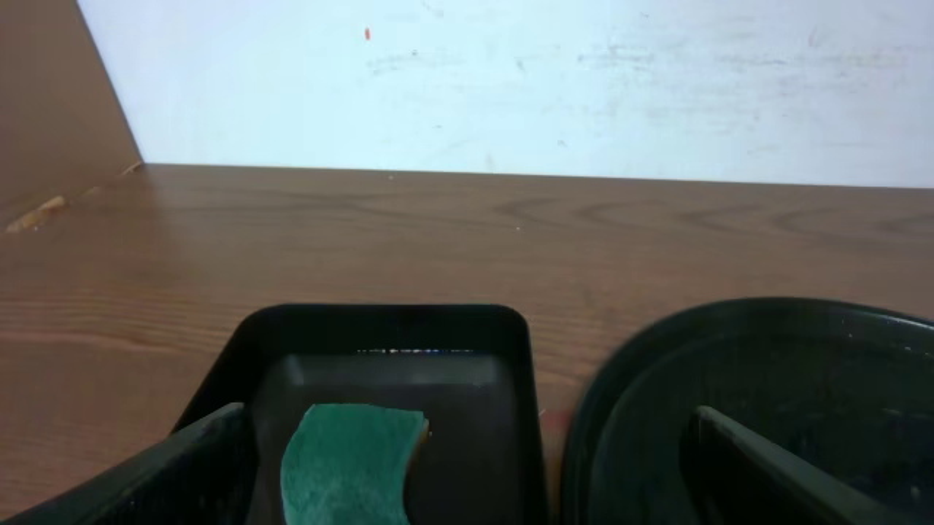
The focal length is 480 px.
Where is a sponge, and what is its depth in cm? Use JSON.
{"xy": [352, 446], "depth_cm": 24.4}
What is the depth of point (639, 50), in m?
0.513
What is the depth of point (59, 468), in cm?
27.0
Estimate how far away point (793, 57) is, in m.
0.500
